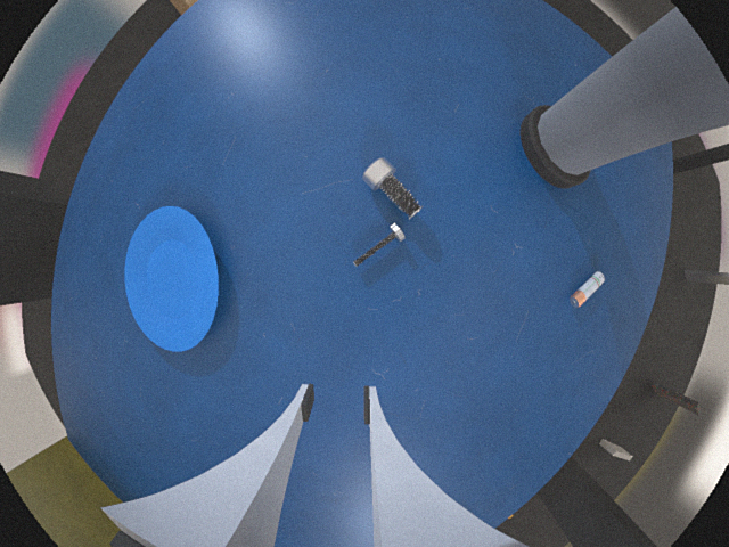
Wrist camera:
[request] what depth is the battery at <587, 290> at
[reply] Roughly 19 centimeters
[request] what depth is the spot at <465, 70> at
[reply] Roughly 19 centimeters
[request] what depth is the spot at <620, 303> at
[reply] Roughly 20 centimeters
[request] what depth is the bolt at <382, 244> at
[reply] Roughly 20 centimeters
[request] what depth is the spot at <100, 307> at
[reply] Roughly 22 centimeters
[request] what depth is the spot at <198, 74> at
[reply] Roughly 20 centimeters
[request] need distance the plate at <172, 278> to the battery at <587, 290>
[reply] Roughly 42 centimeters
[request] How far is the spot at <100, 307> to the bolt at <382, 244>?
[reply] Roughly 39 centimeters
